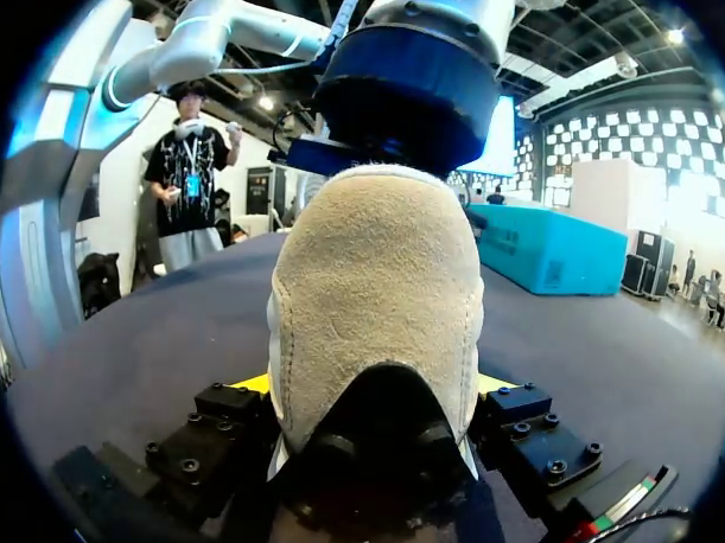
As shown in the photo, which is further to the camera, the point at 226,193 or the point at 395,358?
the point at 226,193

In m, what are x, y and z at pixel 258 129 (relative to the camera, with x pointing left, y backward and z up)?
(2.467, -4.803, 3.319)

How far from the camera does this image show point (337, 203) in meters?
0.070

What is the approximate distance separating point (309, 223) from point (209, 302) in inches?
10.26

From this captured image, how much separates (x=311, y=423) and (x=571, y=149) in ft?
22.148

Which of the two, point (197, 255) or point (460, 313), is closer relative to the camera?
point (460, 313)

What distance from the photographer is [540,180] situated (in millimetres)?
4759

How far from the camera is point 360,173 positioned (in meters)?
0.073

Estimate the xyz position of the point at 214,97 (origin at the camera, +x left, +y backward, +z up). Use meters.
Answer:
(3.026, -3.452, 3.514)

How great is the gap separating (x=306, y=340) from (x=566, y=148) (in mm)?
6810

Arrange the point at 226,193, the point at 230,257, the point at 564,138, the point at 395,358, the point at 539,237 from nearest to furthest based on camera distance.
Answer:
the point at 395,358 → the point at 539,237 → the point at 230,257 → the point at 226,193 → the point at 564,138

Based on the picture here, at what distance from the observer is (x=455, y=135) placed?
76 mm

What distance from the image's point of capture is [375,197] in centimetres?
6.9

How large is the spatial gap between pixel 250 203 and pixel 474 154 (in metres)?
5.160

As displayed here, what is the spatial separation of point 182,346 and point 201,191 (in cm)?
125.0

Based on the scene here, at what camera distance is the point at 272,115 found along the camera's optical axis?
487.5 centimetres

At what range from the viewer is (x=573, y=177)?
12.664 ft

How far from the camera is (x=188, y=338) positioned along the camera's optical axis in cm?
18.4

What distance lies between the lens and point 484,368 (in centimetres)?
17.0

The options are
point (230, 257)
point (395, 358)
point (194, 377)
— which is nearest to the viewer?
point (395, 358)

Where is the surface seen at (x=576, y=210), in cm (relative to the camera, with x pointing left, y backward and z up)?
(-472.8, -394.1, 143.7)

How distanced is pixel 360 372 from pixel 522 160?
23.693 feet

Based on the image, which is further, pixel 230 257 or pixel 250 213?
pixel 250 213
